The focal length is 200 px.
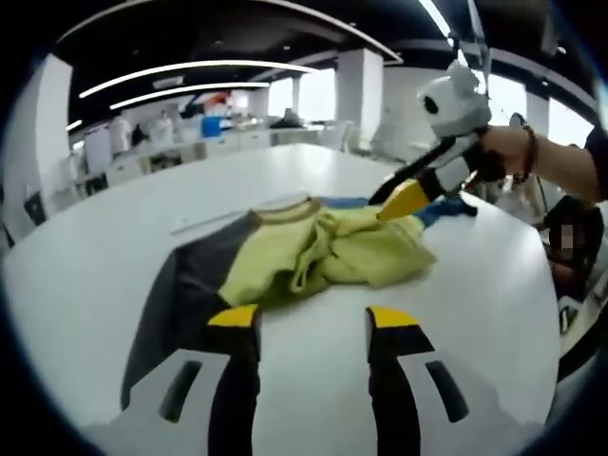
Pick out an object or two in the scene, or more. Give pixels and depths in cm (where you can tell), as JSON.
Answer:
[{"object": "white table", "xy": [85, 275]}, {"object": "yellow garment", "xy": [327, 252], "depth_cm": 21.8}]

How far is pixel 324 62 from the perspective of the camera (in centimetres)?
422.0

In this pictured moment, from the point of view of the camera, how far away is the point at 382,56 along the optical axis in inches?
128.12

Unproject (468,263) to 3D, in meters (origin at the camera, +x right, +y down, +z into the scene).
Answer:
(0.230, 0.058, 0.225)

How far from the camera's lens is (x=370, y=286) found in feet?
0.655

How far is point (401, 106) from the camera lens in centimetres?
379.5

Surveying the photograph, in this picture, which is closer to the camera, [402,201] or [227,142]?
[402,201]

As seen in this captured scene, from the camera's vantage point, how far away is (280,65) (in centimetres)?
418.3

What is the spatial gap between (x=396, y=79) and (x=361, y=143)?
2.167 m

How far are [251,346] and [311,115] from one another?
5888 mm

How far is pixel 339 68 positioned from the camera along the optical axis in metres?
3.593

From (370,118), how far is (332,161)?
3909mm

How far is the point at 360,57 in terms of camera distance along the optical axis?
10.159 ft

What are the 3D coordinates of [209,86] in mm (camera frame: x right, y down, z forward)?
(-3108, -4167, 4525)

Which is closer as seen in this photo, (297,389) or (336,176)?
(297,389)

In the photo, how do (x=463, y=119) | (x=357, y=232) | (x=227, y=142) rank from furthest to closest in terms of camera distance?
1. (x=227, y=142)
2. (x=357, y=232)
3. (x=463, y=119)

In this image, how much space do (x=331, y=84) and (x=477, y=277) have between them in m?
5.611

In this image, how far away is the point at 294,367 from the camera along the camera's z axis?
124 mm
